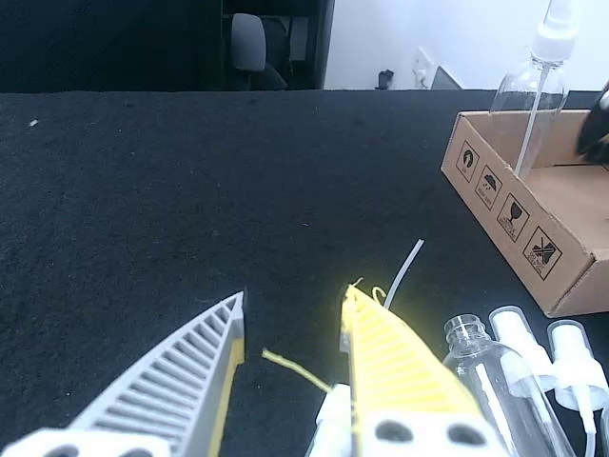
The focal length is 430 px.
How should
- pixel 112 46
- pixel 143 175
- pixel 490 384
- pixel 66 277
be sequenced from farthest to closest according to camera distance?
pixel 112 46 > pixel 143 175 > pixel 66 277 > pixel 490 384

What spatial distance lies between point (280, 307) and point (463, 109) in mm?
336

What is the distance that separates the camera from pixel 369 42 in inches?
73.43

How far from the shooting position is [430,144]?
0.418m

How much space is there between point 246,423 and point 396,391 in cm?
14.2

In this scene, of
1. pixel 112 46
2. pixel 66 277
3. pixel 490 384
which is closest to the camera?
pixel 490 384

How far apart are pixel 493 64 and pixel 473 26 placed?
0.159 m

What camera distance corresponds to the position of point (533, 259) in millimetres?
278

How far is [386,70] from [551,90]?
1.658 metres

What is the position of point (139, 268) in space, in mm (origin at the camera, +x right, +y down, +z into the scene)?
(-102, 30, 284)

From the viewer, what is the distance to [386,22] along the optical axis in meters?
1.754

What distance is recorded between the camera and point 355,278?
287 mm

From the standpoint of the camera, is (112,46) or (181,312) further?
(112,46)

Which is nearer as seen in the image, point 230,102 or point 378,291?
point 378,291

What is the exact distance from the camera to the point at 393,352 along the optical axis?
10.2 centimetres

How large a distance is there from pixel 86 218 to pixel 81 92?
0.211 meters

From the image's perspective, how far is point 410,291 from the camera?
28.1 cm

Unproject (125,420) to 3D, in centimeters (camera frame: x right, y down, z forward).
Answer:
(-3.1, 3.6, 7.9)

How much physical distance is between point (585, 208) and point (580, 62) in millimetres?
762

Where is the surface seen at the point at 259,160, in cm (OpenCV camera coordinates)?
(-3.2, -5.6, 38.5)

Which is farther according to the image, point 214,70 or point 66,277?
point 214,70

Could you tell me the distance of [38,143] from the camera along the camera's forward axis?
38.8cm

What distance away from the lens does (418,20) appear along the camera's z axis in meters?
1.609
